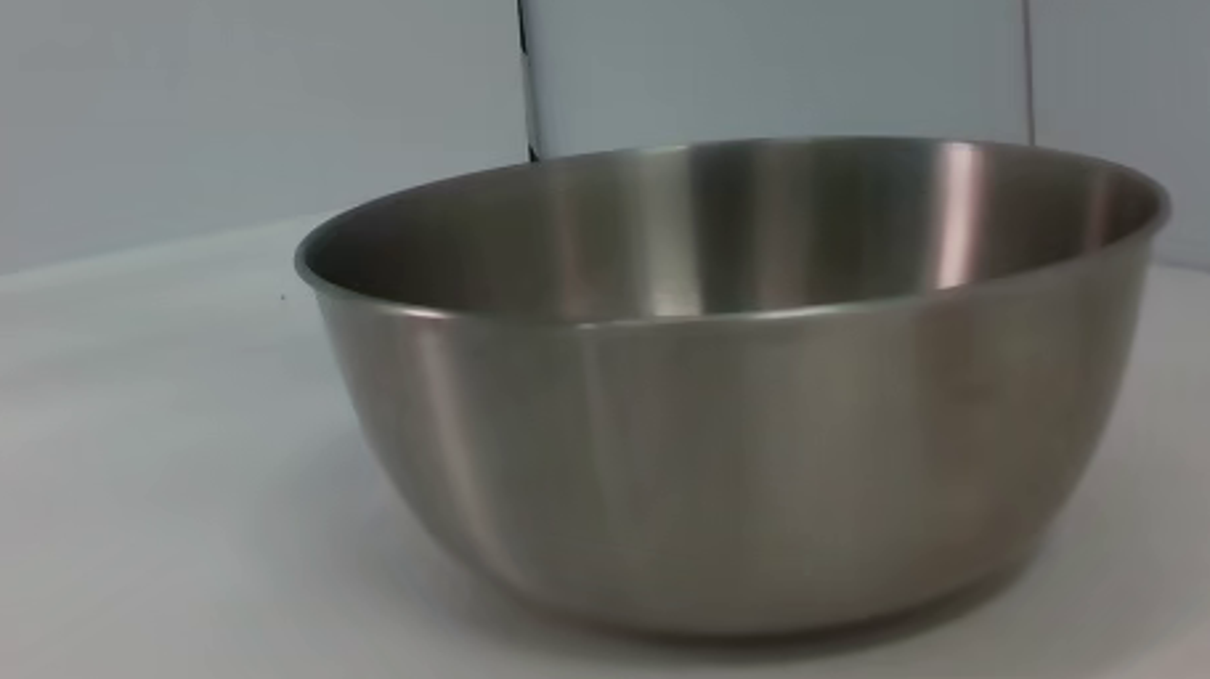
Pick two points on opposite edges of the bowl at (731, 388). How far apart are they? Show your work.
Actual span ≈ 17.9 cm
Edge pixels: (360, 418), (1127, 361)
Span in pixels = √((1127 − 360)² + (418 − 361)²) = 769 px
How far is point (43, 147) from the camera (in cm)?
85.7
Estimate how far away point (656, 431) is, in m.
0.334
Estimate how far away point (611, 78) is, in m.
0.959
